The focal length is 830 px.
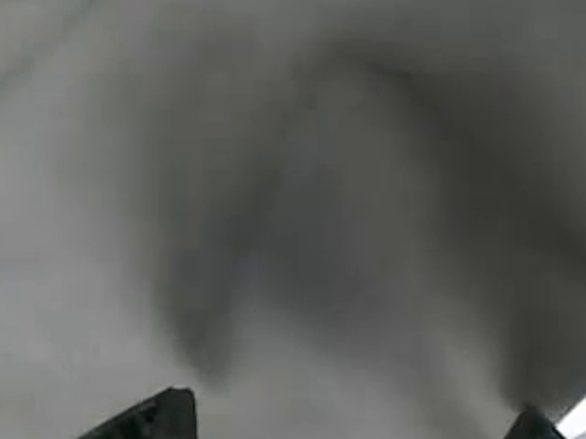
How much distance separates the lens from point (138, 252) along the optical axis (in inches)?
5.86

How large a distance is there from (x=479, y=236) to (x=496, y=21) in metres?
0.033

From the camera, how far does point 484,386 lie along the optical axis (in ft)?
0.440

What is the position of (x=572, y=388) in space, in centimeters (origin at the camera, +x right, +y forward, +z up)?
(4.6, 13.9, -2.8)

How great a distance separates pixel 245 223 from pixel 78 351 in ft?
0.140

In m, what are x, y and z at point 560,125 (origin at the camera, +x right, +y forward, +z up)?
(0.040, 0.130, 0.014)

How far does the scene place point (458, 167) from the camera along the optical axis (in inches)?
5.15

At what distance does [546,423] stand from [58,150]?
0.296 feet

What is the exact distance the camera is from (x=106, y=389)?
155mm

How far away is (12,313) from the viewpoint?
0.154 m

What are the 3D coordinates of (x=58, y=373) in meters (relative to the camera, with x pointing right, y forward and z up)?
(-0.045, 0.156, -0.029)

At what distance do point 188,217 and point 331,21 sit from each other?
1.60 inches

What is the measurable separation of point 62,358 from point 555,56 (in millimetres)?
101

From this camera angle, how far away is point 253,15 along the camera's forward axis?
132 mm

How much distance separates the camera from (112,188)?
0.146m

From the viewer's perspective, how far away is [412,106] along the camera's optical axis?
0.131m

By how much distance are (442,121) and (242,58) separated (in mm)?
33

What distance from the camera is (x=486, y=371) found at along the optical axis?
0.134 m
